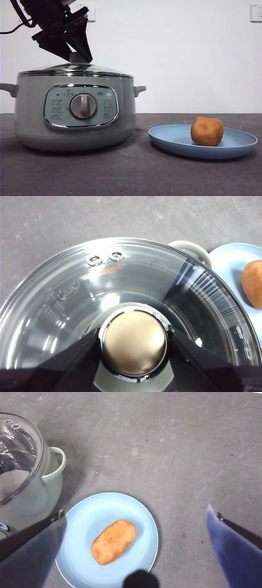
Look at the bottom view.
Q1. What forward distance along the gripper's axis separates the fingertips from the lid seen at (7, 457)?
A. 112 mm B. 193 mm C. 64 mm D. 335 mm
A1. D

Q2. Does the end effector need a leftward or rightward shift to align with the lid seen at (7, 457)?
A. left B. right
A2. A

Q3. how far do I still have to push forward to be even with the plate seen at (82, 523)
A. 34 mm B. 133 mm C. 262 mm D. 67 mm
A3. C

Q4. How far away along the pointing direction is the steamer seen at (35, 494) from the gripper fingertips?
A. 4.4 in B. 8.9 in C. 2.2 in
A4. B

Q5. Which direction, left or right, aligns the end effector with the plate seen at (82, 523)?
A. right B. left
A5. B

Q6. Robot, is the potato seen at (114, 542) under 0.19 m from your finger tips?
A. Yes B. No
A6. B

